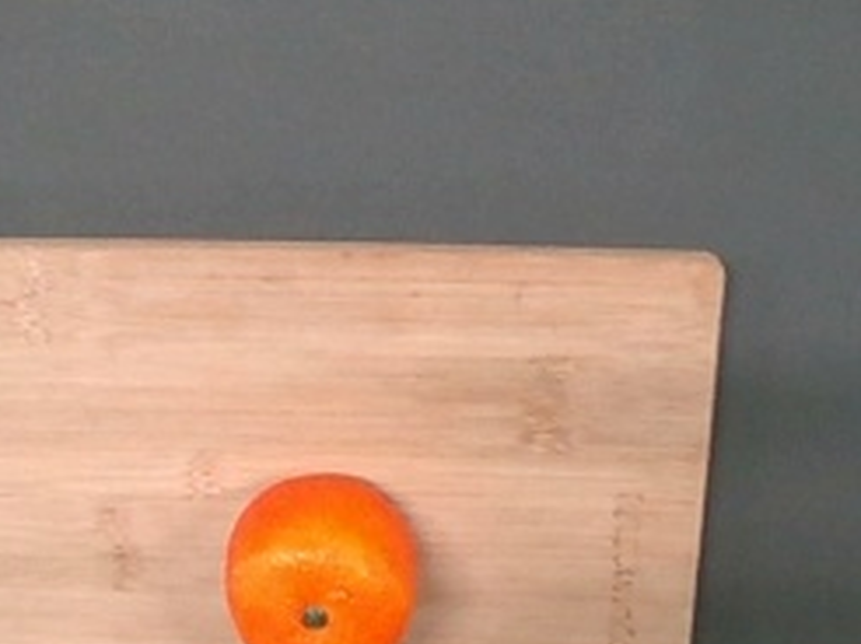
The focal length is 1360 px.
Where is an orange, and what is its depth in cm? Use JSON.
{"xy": [323, 579], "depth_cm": 44.4}
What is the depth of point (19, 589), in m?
0.52
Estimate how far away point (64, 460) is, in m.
0.50
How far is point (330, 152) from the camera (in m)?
0.46
